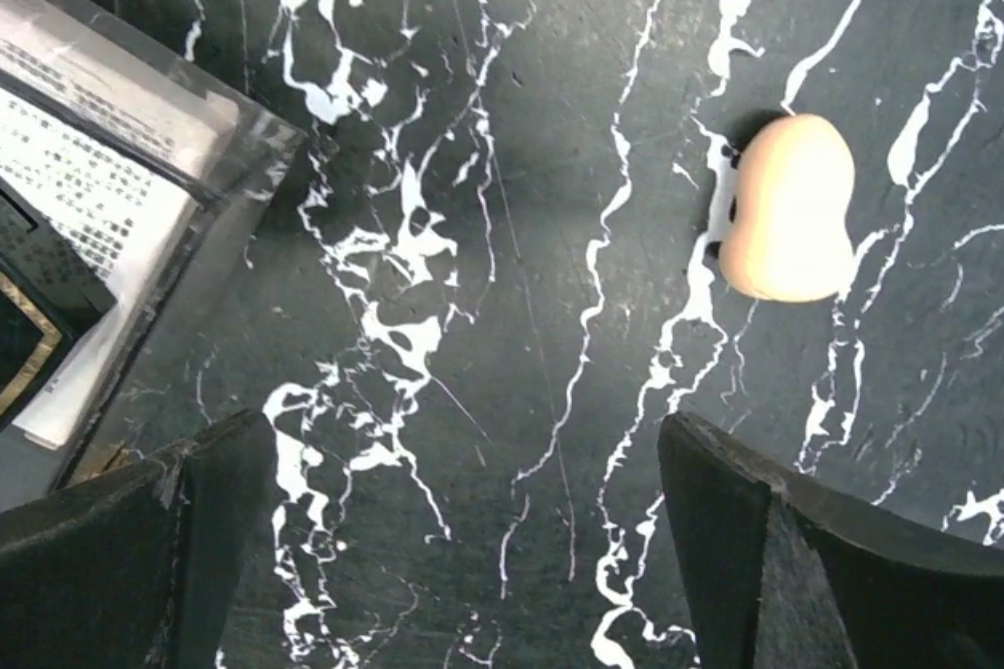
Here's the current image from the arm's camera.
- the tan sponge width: 32 millimetres
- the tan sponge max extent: 54 millimetres
